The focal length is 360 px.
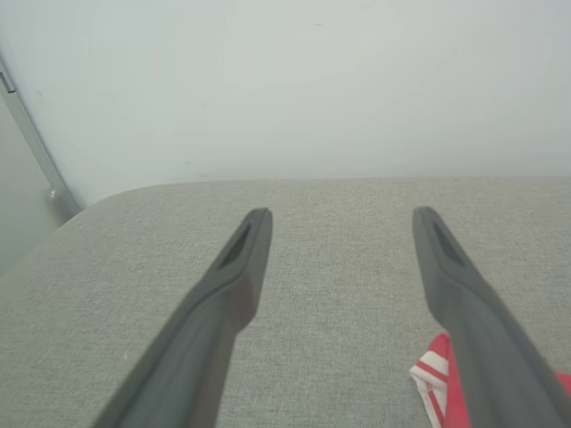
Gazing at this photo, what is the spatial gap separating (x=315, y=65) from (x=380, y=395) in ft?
1.630

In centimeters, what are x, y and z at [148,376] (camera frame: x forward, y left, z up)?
(6.6, 2.3, -2.7)

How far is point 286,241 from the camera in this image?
1.141 feet

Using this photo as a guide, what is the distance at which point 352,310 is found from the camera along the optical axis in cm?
26.2

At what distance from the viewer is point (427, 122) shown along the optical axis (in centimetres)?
56.3

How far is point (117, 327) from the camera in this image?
298 millimetres

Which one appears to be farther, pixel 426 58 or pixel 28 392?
pixel 426 58

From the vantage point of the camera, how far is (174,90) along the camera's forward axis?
66.0 centimetres

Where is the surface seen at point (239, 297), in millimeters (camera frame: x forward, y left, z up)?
(84, 10, -18)

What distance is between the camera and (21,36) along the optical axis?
2.216 ft

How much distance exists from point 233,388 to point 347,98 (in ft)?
1.565

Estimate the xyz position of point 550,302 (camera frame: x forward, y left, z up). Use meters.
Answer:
(0.229, -0.191, -0.066)

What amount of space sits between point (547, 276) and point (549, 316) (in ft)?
0.132

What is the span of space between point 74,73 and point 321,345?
692 mm

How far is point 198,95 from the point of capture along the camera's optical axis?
653 millimetres

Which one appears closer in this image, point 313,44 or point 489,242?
point 489,242

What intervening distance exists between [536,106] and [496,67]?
9.8 cm

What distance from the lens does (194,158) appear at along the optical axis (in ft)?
2.420

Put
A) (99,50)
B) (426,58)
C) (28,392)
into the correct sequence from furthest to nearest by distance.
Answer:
(99,50) > (426,58) > (28,392)

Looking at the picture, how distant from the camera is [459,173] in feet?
1.958

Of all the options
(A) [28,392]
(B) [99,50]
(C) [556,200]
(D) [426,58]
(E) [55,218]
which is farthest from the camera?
(E) [55,218]

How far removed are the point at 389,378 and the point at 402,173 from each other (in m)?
0.472

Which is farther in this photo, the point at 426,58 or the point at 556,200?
the point at 426,58
